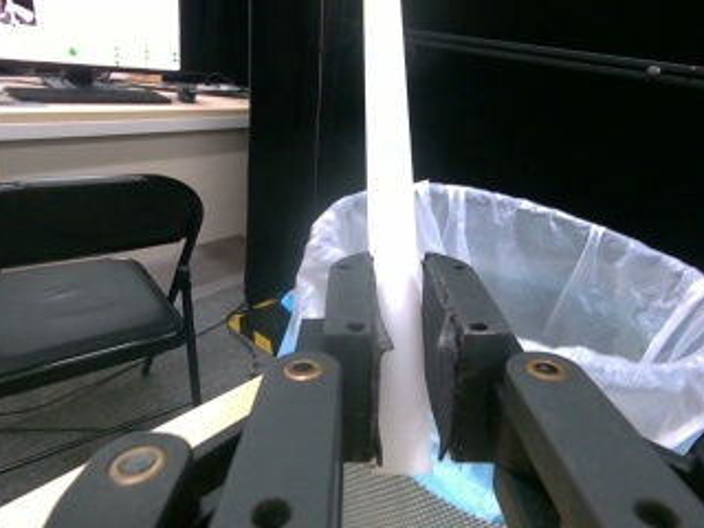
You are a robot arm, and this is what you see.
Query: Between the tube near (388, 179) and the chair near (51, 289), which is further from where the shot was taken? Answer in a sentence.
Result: Comparing how far the chair near (51, 289) and the tube near (388, 179) are from the camera, the farther is the chair.
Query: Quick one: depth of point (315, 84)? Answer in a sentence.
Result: Measured from the camera, point (315, 84) is 146.1 cm away.
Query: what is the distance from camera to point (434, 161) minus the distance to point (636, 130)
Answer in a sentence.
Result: Relative to the camera, point (434, 161) is deeper than point (636, 130) by 36.0 cm.
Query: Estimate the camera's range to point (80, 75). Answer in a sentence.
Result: The z-distance from the camera to point (80, 75) is 158.5 cm.
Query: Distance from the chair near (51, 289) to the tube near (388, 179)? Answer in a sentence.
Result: The estimated distance from the chair near (51, 289) to the tube near (388, 179) is 116.8 cm.
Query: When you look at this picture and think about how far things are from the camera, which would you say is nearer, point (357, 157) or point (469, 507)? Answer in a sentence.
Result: Comparing how far point (357, 157) and point (469, 507) are from the camera, the nearer is point (469, 507).
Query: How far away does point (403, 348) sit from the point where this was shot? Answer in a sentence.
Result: Along the camera's viewing axis, point (403, 348) is 9.8 cm out.
